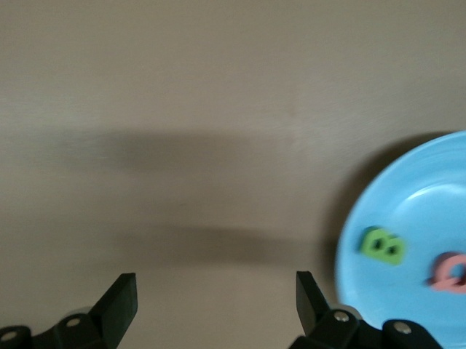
<question>Moving forward 9 cm along where it's aimed, does the hand stay short of the red Q-like letter @ column 451, row 272?</question>
<answer>no</answer>
<question>Determine whether the red Q-like letter @ column 451, row 272 is positioned to the right of the gripper in the frame.</question>
<answer>yes</answer>
